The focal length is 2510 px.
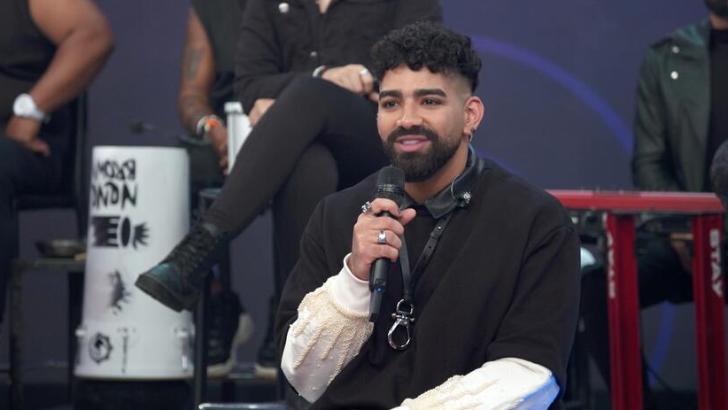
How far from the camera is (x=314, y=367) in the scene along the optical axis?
179 inches

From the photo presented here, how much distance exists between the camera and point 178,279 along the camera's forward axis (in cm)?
627

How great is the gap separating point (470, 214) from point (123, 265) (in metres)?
3.14

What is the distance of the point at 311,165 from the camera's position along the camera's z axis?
6371mm

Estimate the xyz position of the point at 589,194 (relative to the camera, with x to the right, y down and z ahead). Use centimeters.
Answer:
(58, -3, 649)

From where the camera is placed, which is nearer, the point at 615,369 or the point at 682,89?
the point at 615,369

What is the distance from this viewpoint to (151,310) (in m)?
7.66

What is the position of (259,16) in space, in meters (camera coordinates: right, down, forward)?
(-0.31, -0.55, 7.36)

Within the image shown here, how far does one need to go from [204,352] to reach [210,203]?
528 mm

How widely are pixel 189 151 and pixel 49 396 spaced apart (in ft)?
6.08

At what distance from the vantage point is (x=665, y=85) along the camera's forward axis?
28.3 feet

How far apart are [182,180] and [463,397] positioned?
3715mm

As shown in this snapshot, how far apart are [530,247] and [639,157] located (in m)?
4.15

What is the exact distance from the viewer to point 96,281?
304 inches

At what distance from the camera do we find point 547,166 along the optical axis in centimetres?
980

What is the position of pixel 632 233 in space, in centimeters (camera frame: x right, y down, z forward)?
(71, 8, 665)

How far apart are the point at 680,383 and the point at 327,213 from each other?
4966mm

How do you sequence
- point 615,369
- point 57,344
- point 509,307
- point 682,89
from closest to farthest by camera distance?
point 509,307, point 615,369, point 682,89, point 57,344

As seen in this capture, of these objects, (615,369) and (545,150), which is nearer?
(615,369)

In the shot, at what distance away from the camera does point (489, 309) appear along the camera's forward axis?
448 cm

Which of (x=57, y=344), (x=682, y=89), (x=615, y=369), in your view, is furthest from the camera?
(x=57, y=344)

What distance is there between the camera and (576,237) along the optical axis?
4.58 metres

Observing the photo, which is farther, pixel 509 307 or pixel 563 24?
pixel 563 24
